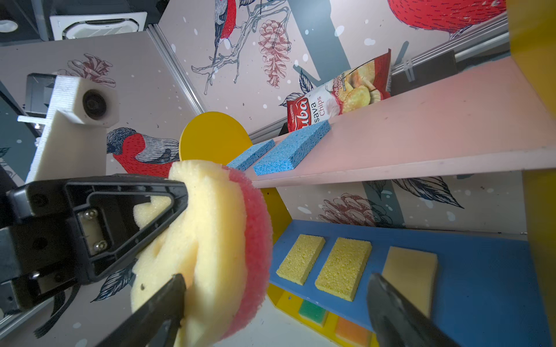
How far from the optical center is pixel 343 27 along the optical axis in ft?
1.51

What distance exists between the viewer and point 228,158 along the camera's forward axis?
1.687 ft

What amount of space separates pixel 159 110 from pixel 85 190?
760 millimetres

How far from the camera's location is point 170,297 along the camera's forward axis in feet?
0.26

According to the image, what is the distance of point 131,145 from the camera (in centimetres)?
69.2

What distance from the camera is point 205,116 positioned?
484 mm

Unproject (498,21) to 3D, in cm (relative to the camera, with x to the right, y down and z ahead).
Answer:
(35.1, -22.2, 30.9)

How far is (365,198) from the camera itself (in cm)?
65.5

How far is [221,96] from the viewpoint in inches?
30.92

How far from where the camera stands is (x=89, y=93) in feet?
0.49

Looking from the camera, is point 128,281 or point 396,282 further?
point 128,281

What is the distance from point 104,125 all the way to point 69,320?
0.71 metres

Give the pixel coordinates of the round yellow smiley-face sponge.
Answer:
(216, 240)

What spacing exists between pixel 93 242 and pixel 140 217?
2.8 cm

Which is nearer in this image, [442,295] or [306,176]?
[306,176]

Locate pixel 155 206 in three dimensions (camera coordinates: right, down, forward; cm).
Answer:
(-8.8, 2.4, 14.2)

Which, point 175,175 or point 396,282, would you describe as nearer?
point 175,175

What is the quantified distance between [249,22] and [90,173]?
59.6cm
